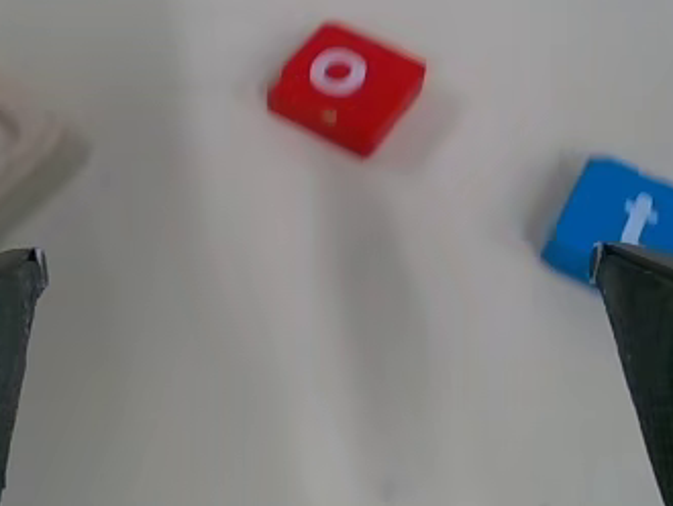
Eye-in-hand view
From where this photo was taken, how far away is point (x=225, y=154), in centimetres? 20.6 centimetres
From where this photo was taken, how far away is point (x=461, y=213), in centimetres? 19.9 centimetres
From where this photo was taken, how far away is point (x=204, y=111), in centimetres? 21.3 centimetres
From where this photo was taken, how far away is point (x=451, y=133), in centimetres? 21.2 centimetres
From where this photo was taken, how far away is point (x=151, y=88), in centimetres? 21.6 centimetres
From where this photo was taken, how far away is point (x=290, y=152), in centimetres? 20.7 centimetres
